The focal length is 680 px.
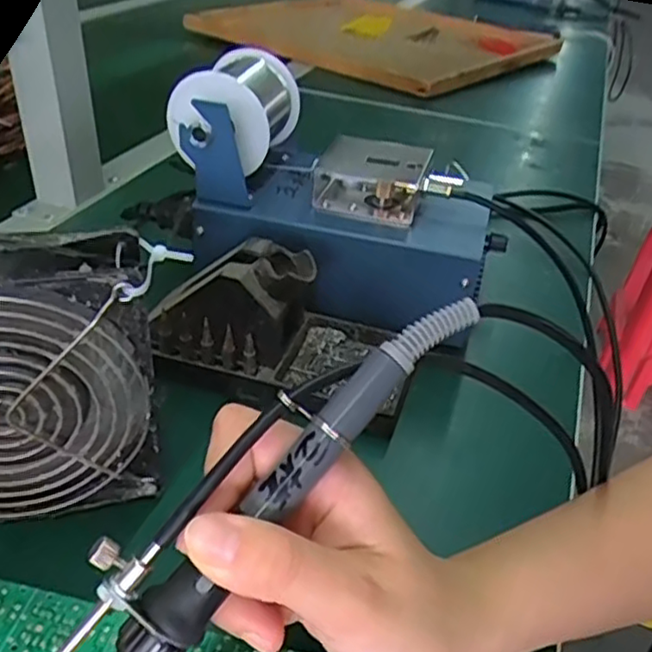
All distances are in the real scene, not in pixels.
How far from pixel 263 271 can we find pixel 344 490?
17.1 centimetres

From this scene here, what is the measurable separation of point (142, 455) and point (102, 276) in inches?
3.78

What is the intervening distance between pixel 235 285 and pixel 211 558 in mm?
185

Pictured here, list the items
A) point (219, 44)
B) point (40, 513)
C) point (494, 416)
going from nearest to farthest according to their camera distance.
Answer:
point (40, 513), point (494, 416), point (219, 44)

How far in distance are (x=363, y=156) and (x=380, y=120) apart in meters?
0.458

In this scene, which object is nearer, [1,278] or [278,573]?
[278,573]

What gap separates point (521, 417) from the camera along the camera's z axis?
43.3 cm

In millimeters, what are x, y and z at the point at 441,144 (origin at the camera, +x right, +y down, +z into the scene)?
(138, -215, 806)

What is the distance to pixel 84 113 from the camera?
52.6 cm

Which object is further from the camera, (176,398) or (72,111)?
(72,111)

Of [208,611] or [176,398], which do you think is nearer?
[208,611]

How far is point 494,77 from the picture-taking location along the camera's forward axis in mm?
1048

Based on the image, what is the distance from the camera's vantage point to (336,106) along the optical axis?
0.882m

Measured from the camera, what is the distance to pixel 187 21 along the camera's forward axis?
1.120 meters

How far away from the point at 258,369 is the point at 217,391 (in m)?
0.027

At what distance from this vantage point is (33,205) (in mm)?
546

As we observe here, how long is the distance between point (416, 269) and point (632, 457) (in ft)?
4.359

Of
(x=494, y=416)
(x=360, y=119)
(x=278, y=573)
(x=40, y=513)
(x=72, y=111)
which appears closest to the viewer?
(x=278, y=573)

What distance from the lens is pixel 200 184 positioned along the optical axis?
413mm

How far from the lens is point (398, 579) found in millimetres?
207

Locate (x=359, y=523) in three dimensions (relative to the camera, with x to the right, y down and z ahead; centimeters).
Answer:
(1.0, 6.1, 21.2)

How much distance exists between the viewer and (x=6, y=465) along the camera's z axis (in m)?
0.283

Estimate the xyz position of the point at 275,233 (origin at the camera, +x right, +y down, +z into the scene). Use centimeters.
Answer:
(-3.1, -5.7, 41.5)
